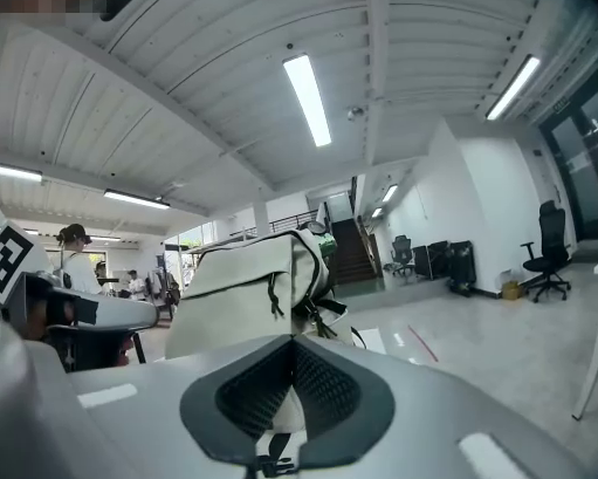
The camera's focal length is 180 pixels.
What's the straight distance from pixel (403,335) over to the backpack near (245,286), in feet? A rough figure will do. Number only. 7
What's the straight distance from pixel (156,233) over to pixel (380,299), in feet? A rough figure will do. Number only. 18
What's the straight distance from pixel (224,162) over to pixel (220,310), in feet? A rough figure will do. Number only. 9
